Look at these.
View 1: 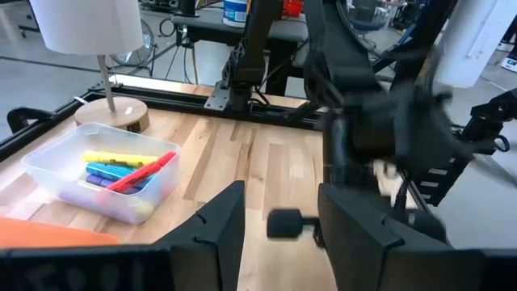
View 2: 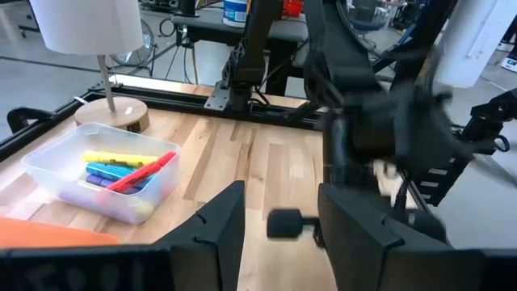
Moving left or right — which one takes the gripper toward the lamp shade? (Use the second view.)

left

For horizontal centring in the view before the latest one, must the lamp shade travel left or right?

right

